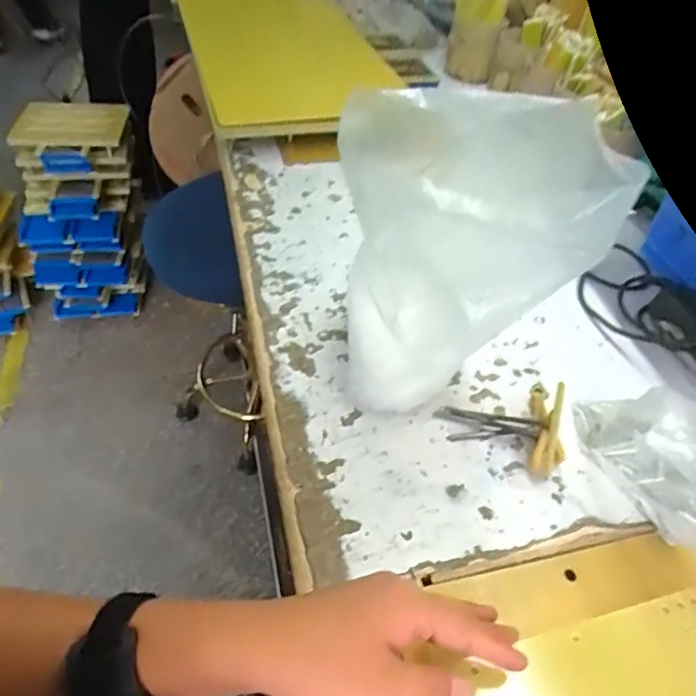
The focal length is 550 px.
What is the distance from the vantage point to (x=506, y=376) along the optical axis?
520mm

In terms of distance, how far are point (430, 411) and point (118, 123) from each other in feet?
4.189

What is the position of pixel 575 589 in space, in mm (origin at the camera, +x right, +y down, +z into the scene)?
(160, 170, 390)

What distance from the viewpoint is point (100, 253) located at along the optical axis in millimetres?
1405

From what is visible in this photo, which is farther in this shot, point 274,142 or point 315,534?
point 274,142

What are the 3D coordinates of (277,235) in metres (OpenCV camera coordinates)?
(-0.083, -0.131, 0.644)

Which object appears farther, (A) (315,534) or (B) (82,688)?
(A) (315,534)

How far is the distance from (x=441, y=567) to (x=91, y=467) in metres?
1.106

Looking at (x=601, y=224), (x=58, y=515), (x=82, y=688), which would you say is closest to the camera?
(x=82, y=688)

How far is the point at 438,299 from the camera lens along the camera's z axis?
40.3cm

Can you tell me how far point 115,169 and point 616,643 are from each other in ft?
4.666

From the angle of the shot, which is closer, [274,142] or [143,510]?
[274,142]

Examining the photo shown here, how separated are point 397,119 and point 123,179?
1230mm

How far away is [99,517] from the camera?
3.962 ft

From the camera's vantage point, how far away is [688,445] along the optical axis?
0.326 metres

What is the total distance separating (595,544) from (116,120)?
1.432 meters

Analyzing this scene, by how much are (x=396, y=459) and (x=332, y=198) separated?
387 mm

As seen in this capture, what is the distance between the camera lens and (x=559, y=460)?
449mm

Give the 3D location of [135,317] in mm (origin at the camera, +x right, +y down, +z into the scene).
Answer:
(-612, -88, 1588)

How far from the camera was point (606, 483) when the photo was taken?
444 millimetres

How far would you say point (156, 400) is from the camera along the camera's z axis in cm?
151.0

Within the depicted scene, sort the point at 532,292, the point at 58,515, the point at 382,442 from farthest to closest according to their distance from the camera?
the point at 58,515 → the point at 382,442 → the point at 532,292

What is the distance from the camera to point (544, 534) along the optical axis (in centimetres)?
41.5
